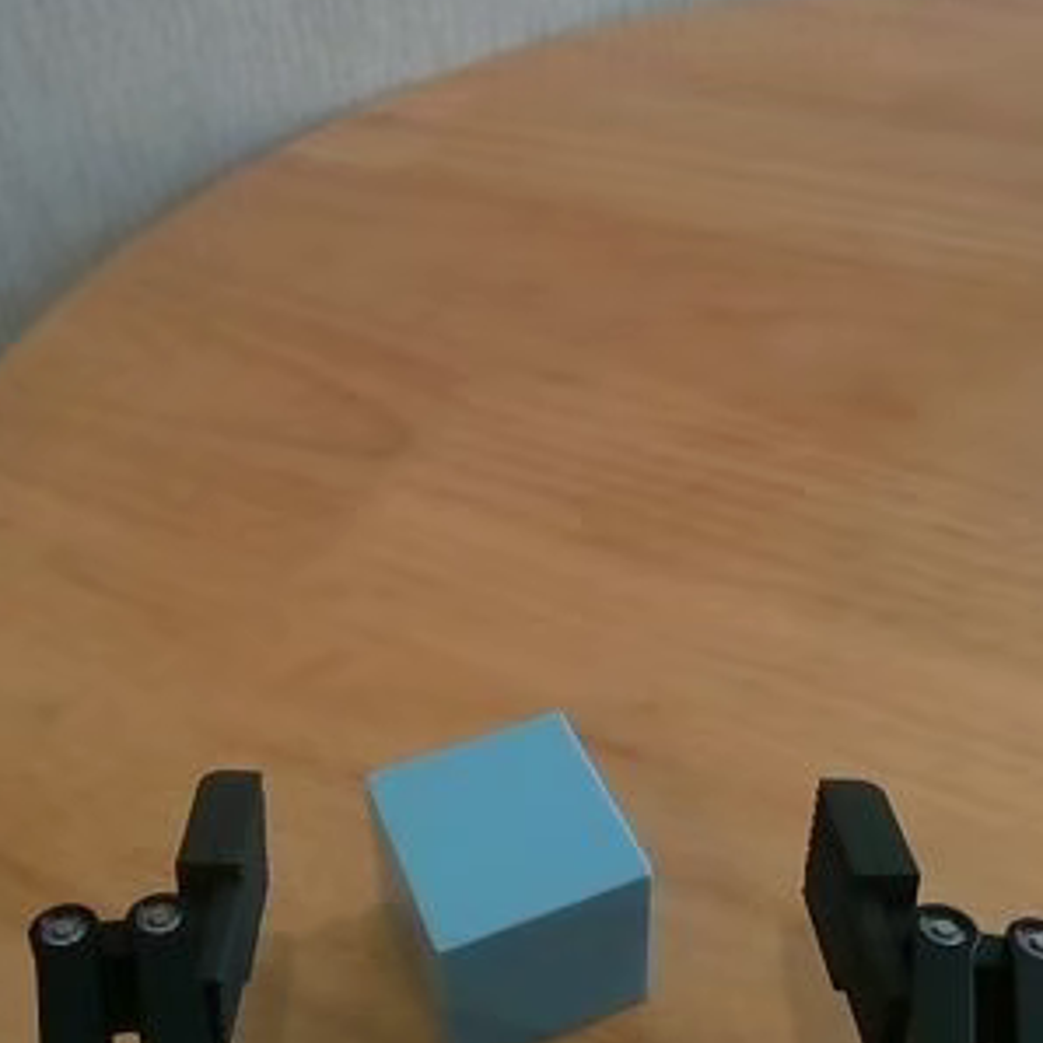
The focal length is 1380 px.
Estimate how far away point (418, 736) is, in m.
0.23
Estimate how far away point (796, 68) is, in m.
0.43
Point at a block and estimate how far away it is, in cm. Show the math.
Position in the image: (519, 866)
Edge pixels: (474, 740), (571, 1025)
Size in the image = √((571 - 474)² + (1025 - 740)²) = 301 px
True size ≈ 4.1 cm
Distance from the camera = focal length × true size / size in the image = 1380 × 4.1 / 301 = 18.8 cm
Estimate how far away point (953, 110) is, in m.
0.40
